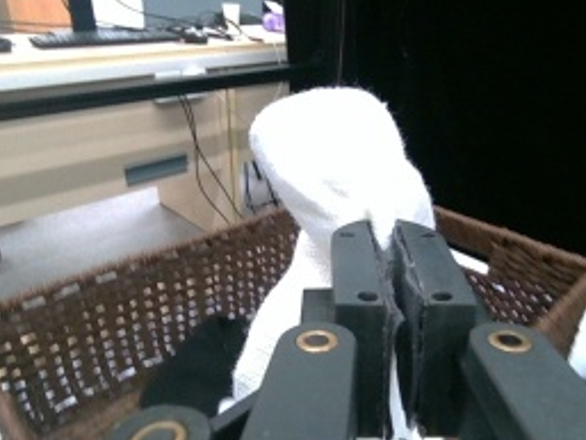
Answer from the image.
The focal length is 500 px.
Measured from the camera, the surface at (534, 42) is 1.14 m away.
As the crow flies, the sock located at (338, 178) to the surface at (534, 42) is 1.23 m.
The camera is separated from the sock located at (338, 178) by 0.12 m.
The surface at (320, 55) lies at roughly 1.49 m from the camera.
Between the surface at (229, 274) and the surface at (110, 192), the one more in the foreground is the surface at (229, 274).
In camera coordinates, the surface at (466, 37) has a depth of 1.30 m.
